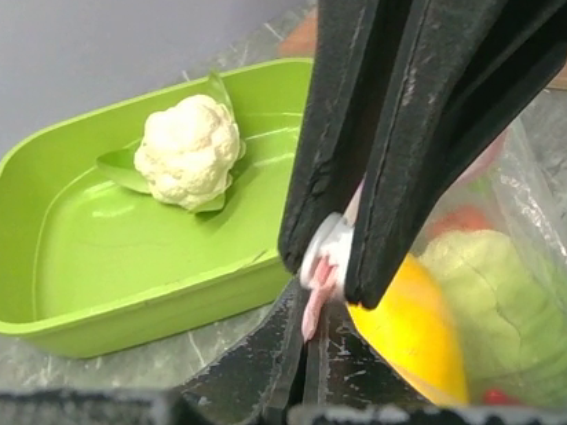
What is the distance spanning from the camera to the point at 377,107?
0.11 meters

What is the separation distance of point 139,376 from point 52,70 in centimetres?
41.4

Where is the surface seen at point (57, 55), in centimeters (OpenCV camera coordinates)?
(-26.3, -18.4, 72.6)

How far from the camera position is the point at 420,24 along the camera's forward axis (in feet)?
0.30

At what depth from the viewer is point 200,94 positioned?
2.046ft

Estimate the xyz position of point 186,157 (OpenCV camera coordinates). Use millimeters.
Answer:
(-90, -52, 574)

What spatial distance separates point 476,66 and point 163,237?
20.38 inches

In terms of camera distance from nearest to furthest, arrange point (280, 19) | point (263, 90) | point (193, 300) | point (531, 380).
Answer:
1. point (531, 380)
2. point (193, 300)
3. point (263, 90)
4. point (280, 19)

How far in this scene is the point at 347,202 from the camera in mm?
113

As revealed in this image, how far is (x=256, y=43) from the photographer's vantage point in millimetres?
856

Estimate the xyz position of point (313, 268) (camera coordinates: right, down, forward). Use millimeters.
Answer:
(6, 11, 112)

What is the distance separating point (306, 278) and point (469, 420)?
0.08 meters

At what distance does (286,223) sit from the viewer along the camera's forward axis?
113 millimetres

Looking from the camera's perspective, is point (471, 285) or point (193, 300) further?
point (193, 300)

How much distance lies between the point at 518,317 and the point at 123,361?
356 mm

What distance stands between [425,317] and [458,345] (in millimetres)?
21

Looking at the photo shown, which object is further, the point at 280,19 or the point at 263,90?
the point at 280,19

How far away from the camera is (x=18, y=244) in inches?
22.76

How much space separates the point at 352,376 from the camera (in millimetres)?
85

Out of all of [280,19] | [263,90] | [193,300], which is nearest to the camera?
[193,300]

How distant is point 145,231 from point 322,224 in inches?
20.33

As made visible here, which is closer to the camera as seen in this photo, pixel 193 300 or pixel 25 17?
pixel 193 300

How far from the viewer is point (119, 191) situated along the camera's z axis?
0.66 m
